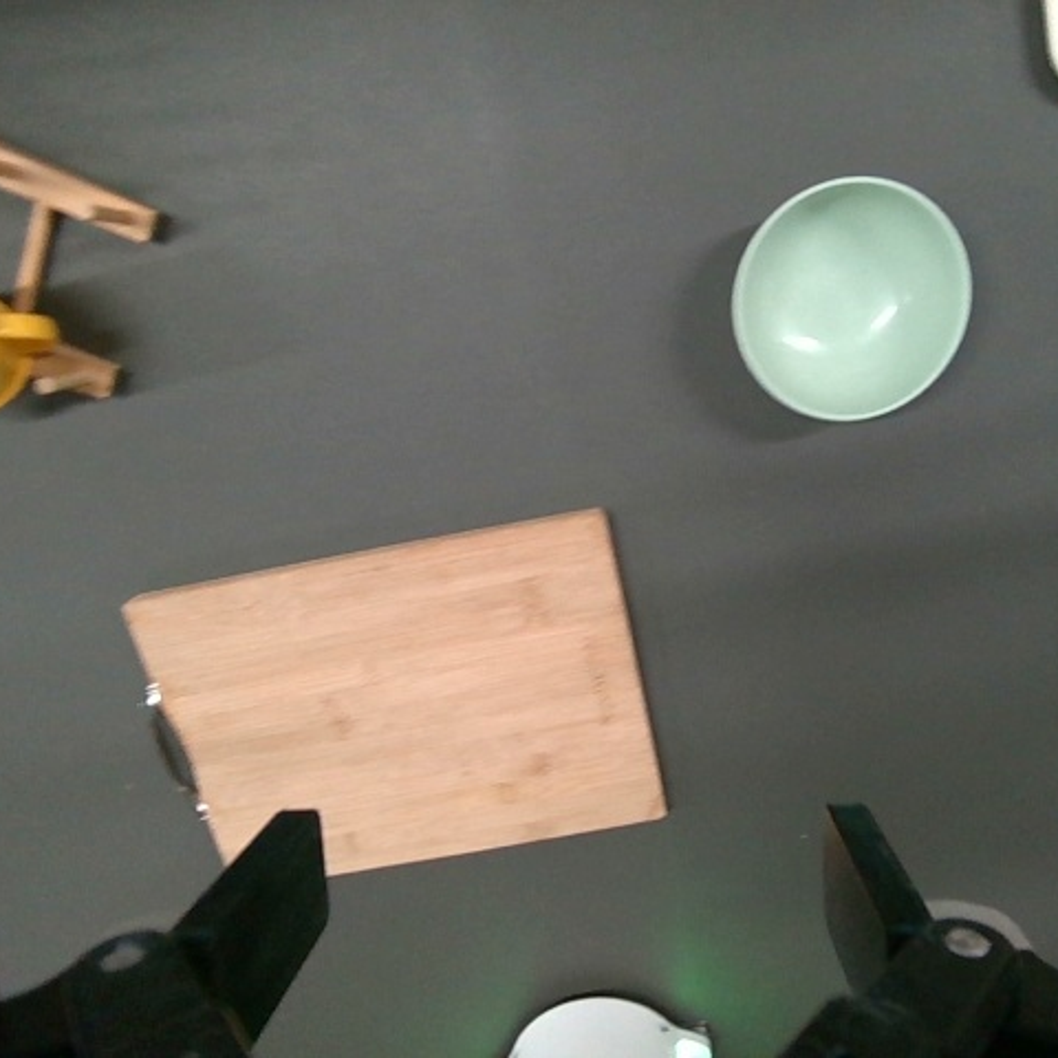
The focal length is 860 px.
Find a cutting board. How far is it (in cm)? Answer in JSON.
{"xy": [435, 693], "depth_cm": 59.5}
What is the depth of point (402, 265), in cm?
52.4
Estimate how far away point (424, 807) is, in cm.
62.3
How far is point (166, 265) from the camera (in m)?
0.52
